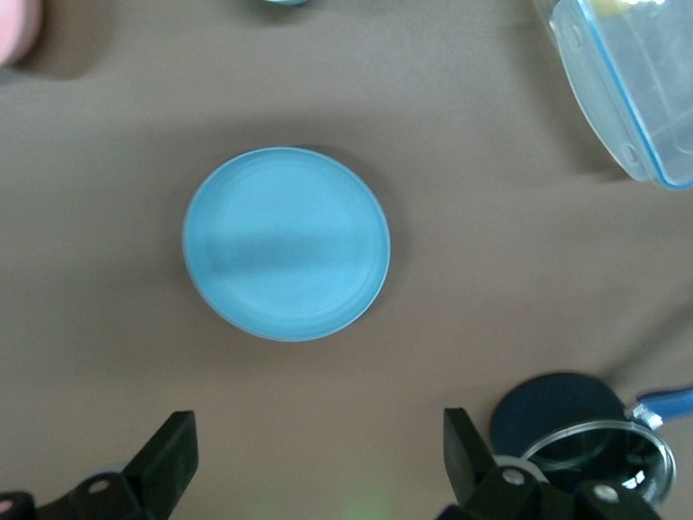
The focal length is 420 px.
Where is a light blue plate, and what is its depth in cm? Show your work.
Position in the image: (287, 235)
Opposite edges: (183, 244), (389, 244)
Apparent span = 389 - 183 = 206 px
Physical span ≈ 20.3 cm
Distance from the camera = focal length * physical span / apparent span = 420 * 20.3 / 206 = 41.4 cm
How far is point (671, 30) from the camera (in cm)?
31.1
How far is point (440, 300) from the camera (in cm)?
45.0
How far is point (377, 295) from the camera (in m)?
0.45
